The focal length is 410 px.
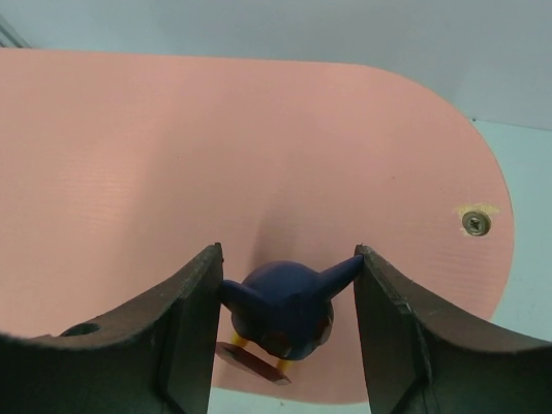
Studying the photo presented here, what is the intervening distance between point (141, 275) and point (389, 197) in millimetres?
130

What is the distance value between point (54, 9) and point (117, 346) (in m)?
0.724

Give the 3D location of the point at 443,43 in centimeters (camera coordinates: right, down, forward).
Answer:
(20.6, -20.1, 48.5)

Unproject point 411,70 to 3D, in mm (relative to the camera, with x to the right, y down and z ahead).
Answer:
(186, -187, 543)

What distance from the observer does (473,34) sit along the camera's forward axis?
0.460 meters

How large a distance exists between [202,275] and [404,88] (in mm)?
167

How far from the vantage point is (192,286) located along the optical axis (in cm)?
10.2

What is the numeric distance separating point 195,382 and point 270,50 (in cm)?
55.3

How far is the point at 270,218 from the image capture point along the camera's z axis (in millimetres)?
206

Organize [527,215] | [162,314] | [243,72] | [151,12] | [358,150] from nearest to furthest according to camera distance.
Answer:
1. [162,314]
2. [358,150]
3. [243,72]
4. [527,215]
5. [151,12]

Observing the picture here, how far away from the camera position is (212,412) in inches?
19.88

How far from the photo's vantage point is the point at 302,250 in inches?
7.77

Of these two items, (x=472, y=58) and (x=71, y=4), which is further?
(x=71, y=4)

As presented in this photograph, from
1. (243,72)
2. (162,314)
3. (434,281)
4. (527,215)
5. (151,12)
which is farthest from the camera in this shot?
(151,12)

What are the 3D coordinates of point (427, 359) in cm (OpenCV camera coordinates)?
(2.4, 2.5, 6.4)

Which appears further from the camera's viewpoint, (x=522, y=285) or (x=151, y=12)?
(x=151, y=12)

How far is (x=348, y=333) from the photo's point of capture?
181mm

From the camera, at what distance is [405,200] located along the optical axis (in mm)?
199

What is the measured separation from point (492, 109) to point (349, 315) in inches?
20.29

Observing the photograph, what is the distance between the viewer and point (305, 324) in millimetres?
132

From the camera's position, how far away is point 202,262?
4.76 inches

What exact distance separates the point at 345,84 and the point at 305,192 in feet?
0.231
